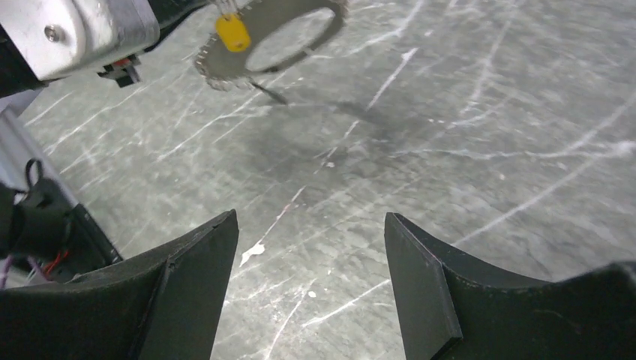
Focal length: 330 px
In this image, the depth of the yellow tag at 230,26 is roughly 0.265 m.
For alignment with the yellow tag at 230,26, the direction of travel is left.
